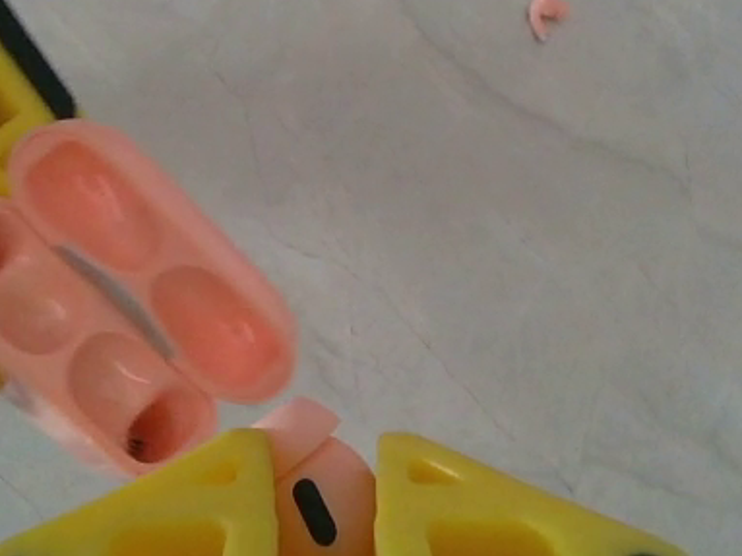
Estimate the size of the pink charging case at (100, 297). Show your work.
Actual size: about 5.3 cm
Edges: (8, 200), (215, 419)
Size in the image = sqrt((215 - 8)^2 + (419 - 200)^2) = 301 px
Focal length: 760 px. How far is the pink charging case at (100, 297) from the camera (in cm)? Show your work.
Depth = focal length * actual size / size in the image = 760 * 5.3 / 301 = 13.4 cm
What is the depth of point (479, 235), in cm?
41.6
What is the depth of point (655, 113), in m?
0.45
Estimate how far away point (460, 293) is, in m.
0.40
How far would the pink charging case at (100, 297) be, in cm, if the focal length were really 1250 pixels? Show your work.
Depth = focal length * actual size / size in the image = 1250 * 5.3 / 301 = 22.0 cm
